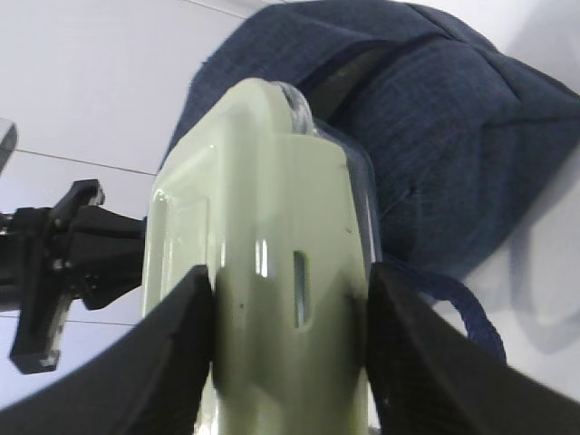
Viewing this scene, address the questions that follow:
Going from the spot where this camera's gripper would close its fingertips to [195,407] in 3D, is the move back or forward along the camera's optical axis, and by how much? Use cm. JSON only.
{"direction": "back", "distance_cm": 2.5}

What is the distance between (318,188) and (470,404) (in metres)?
0.058

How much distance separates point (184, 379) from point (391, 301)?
1.76 inches

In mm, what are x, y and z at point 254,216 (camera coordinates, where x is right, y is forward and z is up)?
(-9, 104, -4)

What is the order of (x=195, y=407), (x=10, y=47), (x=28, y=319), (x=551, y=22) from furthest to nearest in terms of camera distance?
(x=10, y=47) > (x=551, y=22) > (x=28, y=319) > (x=195, y=407)

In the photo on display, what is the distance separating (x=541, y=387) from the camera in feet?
0.220

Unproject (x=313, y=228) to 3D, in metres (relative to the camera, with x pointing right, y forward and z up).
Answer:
(0.005, 0.103, -0.006)

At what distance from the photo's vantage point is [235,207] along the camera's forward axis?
0.107 meters

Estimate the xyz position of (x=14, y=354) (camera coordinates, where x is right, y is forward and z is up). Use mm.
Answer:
(-129, 208, -71)

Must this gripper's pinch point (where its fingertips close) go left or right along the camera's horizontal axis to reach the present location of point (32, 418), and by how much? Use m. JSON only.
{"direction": "left", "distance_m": 0.033}

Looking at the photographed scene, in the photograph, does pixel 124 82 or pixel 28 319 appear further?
pixel 124 82

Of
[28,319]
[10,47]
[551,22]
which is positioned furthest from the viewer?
[10,47]

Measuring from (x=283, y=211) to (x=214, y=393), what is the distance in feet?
0.147

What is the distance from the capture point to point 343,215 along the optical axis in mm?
108

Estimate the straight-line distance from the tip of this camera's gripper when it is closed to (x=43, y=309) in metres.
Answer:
0.159

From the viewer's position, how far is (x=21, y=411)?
0.197ft

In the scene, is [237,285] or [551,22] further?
[551,22]

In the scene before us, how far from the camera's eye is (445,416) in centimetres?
6.2

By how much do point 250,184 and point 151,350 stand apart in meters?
0.044

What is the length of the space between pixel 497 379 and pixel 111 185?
106.4cm

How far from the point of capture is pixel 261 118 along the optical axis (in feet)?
0.362

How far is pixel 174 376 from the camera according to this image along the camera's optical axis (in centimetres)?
8.0

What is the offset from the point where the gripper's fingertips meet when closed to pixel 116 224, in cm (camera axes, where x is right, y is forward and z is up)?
(-9.3, 11.8, 1.3)

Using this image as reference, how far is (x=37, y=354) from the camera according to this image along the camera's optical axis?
0.210m

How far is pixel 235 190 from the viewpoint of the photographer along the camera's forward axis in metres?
0.108

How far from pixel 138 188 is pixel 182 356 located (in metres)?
1.025
